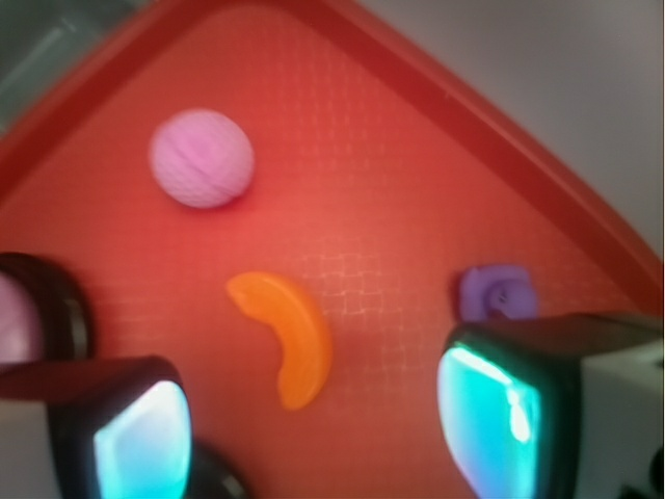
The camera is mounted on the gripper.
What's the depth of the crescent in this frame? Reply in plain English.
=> Somewhere near 13.5 centimetres.
